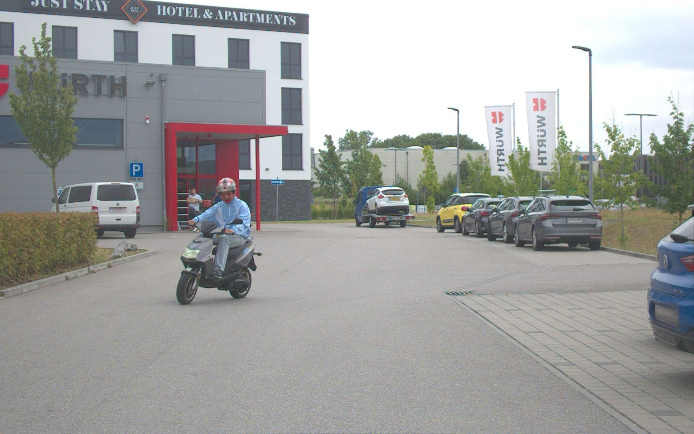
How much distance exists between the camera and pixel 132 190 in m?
43.5

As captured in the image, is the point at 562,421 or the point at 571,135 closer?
the point at 562,421

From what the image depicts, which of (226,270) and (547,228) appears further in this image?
(547,228)

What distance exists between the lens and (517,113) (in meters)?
67.5

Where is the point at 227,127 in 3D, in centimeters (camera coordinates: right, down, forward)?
(-479, -344, 5063)

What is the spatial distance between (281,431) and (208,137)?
1791 inches

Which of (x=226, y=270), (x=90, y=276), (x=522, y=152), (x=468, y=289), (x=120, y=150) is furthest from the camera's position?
(x=522, y=152)

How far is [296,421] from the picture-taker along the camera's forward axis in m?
8.14

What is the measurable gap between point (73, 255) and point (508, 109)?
47696 millimetres

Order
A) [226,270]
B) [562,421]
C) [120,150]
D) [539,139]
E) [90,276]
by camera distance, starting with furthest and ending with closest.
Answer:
[539,139] → [120,150] → [90,276] → [226,270] → [562,421]

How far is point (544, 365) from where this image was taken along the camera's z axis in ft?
36.3

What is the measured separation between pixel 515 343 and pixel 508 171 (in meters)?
55.7

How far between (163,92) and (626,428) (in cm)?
4316

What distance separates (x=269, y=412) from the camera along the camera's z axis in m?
8.49

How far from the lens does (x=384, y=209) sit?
70.0 meters

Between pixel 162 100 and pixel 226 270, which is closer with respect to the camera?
pixel 226 270

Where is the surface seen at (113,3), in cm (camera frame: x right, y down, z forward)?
(-1487, -1336, 7977)

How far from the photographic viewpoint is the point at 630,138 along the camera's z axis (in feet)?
162

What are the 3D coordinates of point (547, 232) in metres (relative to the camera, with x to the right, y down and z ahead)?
(5.46, 0.53, 33.36)

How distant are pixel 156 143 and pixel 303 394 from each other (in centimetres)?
4132

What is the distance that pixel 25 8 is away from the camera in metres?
77.1

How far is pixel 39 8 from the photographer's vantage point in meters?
77.5

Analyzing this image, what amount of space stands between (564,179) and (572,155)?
3.83 ft
